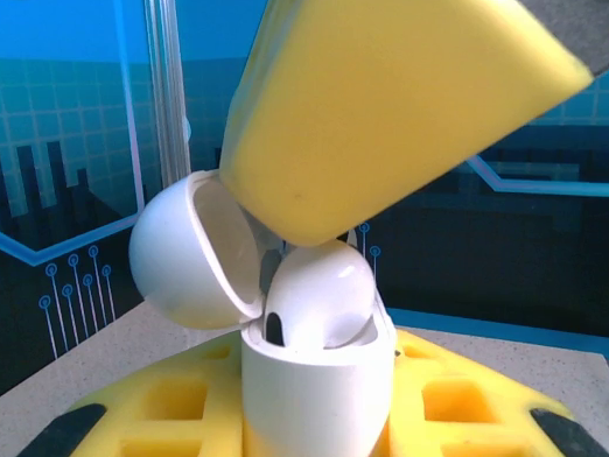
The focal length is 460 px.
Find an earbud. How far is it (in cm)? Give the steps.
Location: (323, 288)
Opposite edges: (267, 295), (375, 295)
Size in pixels = 375 - 267 = 108 px
Physical size ~ 1.5 cm
Distance from the camera = focal length * physical size / size in pixels = 460 * 1.5 / 108 = 6.4 cm
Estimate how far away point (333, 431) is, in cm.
5.4
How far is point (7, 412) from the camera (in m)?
0.522
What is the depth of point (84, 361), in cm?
61.6
